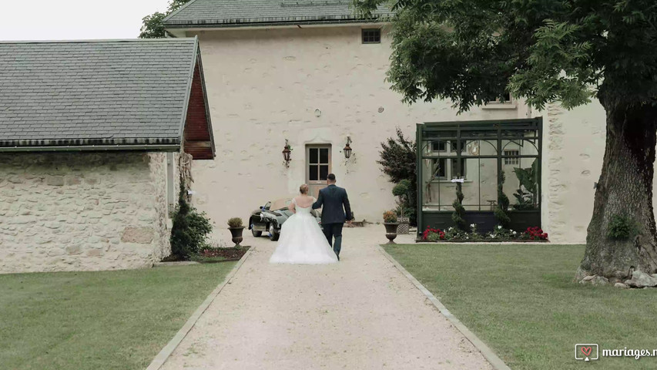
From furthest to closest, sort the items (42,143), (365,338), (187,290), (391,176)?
(391,176) > (42,143) > (187,290) > (365,338)

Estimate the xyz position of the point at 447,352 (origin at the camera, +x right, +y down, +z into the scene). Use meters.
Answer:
(1.09, 1.54, 6.94)

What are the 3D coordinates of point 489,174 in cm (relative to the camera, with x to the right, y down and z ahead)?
(464, -30, 2173)

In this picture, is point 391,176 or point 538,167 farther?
point 391,176

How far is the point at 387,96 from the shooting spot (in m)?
27.7

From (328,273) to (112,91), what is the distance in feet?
20.5

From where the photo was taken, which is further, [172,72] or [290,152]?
[290,152]

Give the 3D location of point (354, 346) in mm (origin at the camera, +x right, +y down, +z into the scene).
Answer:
(252, 1555, 7258)

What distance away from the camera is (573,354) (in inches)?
267

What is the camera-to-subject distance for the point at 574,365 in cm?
637

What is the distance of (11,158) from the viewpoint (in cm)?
1475

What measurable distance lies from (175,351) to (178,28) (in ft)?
73.4

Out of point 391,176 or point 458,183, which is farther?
point 391,176

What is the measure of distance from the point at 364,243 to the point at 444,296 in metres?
9.58

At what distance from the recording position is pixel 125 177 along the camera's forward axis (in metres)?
14.8

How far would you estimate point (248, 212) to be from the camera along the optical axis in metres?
27.8

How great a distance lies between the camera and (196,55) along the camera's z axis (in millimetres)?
16734

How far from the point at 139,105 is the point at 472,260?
7384 mm

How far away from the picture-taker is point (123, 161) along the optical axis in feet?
48.5

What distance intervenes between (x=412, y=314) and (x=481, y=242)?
11.5 m

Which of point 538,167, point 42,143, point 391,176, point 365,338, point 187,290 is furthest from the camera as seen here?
point 391,176

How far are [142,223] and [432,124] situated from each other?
992cm

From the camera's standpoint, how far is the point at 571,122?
2028cm
